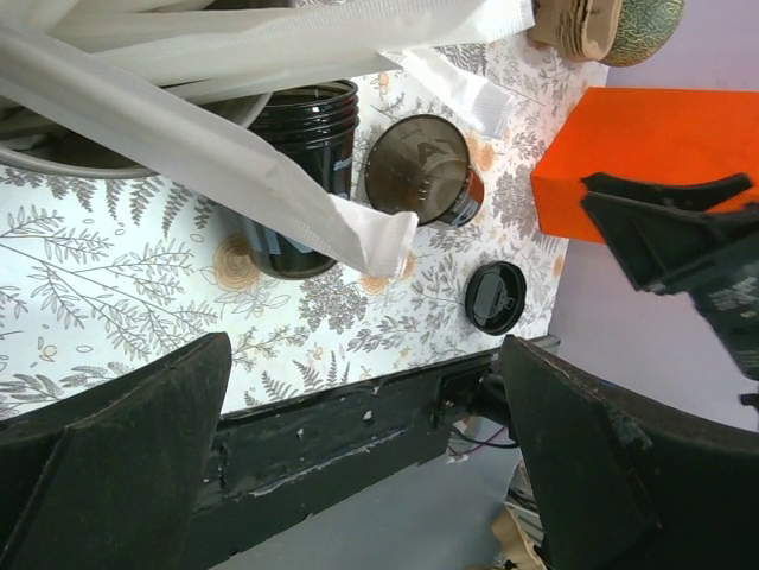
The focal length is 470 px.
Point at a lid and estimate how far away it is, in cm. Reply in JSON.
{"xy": [496, 290], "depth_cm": 58.3}
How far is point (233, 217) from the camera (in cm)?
30.5
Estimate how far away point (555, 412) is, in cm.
10.7
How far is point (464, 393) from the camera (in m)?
0.611
